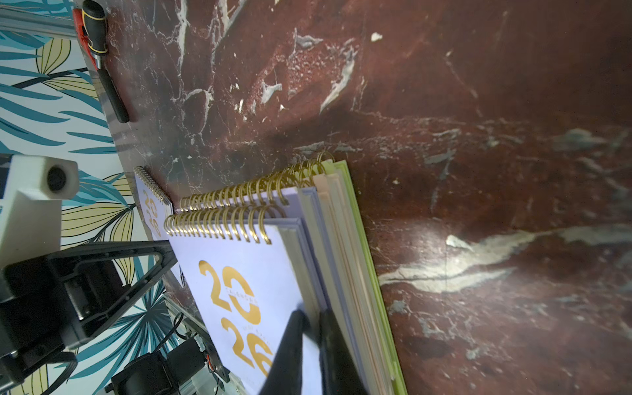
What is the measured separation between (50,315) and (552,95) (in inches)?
11.68

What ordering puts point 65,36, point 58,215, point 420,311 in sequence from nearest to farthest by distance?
1. point 420,311
2. point 58,215
3. point 65,36

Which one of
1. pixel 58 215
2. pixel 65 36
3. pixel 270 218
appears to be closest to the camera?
pixel 270 218

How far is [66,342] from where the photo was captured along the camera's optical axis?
15.8 cm

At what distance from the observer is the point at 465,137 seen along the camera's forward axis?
9.5 centimetres

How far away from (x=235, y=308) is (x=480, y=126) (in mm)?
159

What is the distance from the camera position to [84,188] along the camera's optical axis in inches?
23.32

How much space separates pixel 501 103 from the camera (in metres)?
0.085

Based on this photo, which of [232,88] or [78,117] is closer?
[232,88]

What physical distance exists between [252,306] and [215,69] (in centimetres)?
19.0

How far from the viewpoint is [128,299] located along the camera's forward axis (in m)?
0.177

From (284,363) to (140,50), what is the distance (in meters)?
0.407

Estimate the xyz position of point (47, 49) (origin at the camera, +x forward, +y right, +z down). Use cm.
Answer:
(56.6, -67.5, -34.5)

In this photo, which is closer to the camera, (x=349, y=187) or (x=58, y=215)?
(x=349, y=187)

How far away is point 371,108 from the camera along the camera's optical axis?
0.389 ft

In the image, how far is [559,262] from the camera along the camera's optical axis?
0.086m

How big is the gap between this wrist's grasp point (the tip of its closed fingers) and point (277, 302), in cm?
1.9

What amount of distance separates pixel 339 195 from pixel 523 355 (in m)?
0.110

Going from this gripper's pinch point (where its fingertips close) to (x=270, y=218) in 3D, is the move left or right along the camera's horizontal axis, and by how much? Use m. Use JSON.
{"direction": "left", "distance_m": 0.019}

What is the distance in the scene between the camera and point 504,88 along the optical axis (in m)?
0.084

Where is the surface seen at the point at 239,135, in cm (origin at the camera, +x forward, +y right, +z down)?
(20.4, -6.5, -5.0)

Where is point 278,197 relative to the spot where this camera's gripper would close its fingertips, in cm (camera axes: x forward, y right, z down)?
(0.5, -1.5, -4.9)

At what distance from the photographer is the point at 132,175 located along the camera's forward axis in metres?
0.549

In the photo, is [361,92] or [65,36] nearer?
[361,92]

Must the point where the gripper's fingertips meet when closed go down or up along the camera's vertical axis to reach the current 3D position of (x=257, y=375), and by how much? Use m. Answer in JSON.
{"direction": "down", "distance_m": 0.068}

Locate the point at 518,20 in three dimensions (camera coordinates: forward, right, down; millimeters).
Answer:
(77, 73, -56)

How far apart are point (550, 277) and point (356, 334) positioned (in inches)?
3.45
